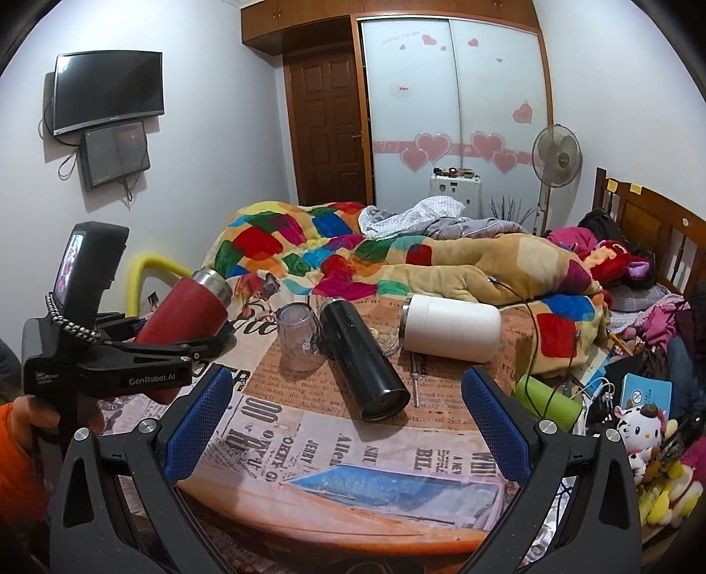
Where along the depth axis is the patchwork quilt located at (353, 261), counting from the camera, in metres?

0.881 metres

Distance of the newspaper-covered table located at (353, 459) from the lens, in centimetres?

27.2 centimetres

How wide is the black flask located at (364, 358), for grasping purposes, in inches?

2.3 inches

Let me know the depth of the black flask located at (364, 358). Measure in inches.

12.9 inches

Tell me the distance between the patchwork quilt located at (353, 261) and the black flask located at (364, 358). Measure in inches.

23.0 inches

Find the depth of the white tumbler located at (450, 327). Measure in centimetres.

33.9 centimetres

